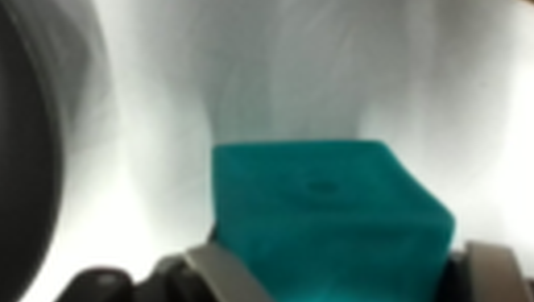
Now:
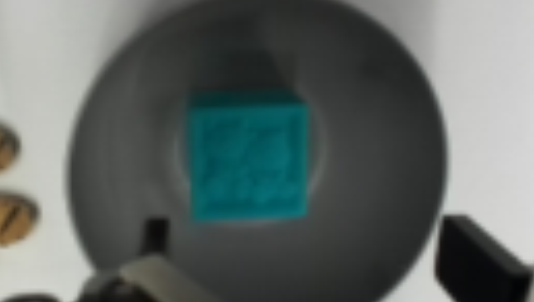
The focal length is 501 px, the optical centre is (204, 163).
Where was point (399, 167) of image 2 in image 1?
out of view
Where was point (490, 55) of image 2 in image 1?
out of view
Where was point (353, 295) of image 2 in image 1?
out of view
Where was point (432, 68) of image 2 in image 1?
out of view
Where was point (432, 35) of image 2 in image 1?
out of view
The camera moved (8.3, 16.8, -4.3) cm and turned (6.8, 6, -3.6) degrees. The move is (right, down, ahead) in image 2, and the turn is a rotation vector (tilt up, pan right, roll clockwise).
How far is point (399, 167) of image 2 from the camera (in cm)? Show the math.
In image 1: out of view, so can't triangulate
Estimated depth ≈ 25.1 cm
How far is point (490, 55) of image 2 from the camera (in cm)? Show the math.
In image 1: out of view, so can't triangulate
Estimated depth ≈ 27.4 cm
